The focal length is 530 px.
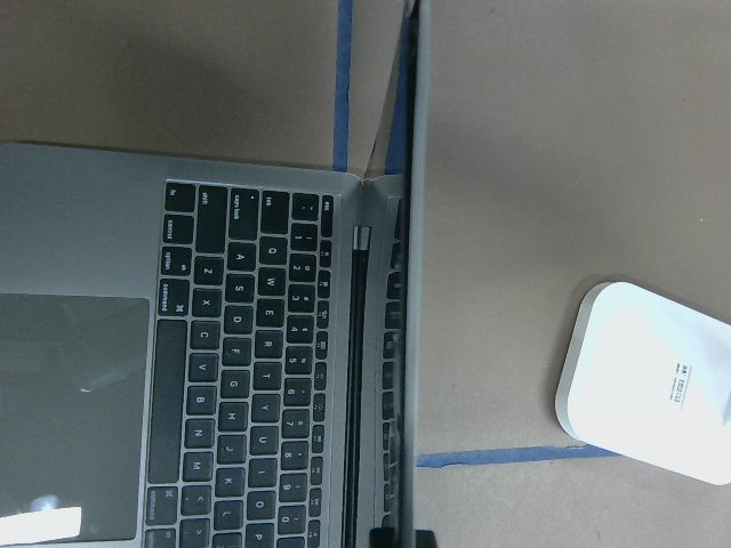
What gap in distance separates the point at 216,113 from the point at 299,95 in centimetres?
5.5

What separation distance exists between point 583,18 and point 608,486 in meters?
0.355

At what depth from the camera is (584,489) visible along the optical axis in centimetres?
38.6

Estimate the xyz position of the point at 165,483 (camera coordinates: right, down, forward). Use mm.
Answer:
(-118, 121, 311)

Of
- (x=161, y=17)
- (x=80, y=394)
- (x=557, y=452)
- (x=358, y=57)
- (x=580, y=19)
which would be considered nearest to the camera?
(x=80, y=394)

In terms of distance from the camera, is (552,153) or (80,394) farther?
(552,153)

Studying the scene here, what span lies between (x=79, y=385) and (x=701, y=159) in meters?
0.483

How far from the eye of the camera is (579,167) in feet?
1.315

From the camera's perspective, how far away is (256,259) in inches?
13.09

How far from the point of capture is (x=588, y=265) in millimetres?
398

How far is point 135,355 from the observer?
12.20 inches

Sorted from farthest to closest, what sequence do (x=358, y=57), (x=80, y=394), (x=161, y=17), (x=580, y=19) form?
(x=580, y=19), (x=358, y=57), (x=161, y=17), (x=80, y=394)

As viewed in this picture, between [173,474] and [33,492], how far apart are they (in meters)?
0.073

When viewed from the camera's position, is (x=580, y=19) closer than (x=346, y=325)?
No

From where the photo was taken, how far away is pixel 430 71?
37.2 cm

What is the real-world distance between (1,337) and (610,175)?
421 millimetres

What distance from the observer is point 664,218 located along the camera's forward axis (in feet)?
1.376

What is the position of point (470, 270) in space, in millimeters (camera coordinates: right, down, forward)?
(73, -5, 372)

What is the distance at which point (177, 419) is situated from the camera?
0.314 m

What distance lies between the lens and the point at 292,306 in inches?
13.23

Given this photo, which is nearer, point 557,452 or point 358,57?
point 358,57

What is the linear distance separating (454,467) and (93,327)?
245mm

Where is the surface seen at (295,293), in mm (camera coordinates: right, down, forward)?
(-45, 11, 337)
